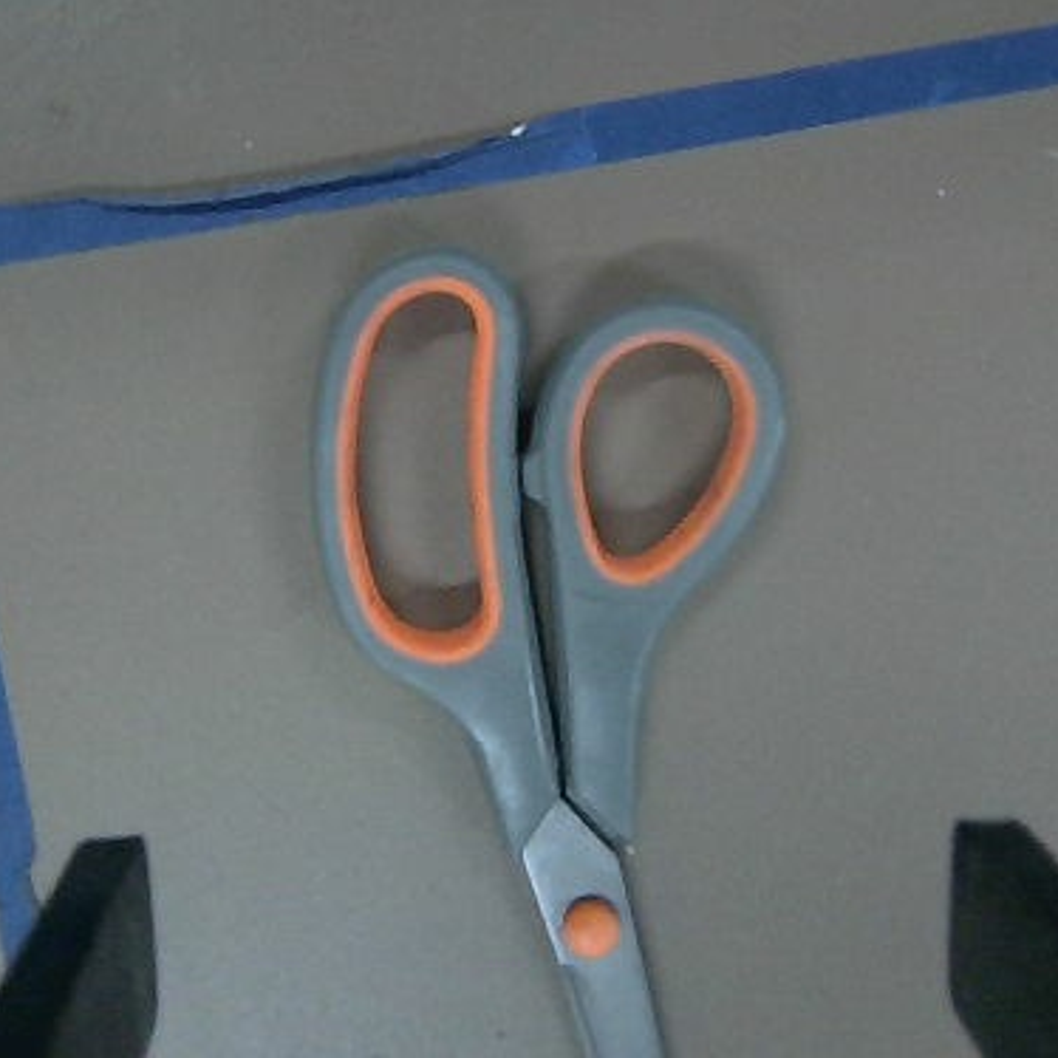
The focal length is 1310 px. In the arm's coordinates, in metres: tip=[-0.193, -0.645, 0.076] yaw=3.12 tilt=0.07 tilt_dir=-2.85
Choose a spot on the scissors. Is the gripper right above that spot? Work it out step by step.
Scissors: pixel (561, 801)
Spot straight below the gripper: (494, 701)
Gap right in the image ≈ 0.011 m
Gap up in the image ≈ -0.019 m
Image right, in the arm's axes = (cos(yaw), sin(yaw)) = (cos(3.12), sin(3.12)) = (-1.000, 0.022)
Image up, in the arm's axes = (-sin(yaw), cos(yaw)) = (-0.022, -1.000)
Move = gap right × image right + gap up × image up = 0.011 × (-1.000, 0.022) + (-0.019) × (-0.022, -1.000) = (-0.011, 0.019) m
Goal = tip + move = (-0.193, -0.645) + (-0.011, 0.019) = (-0.204, -0.626) m
Distance to move = √((-0.011)² + 0.019²) = 0.022 m
Lined up (within 0.02 m)? 0.022 ≥ 0.02, so no
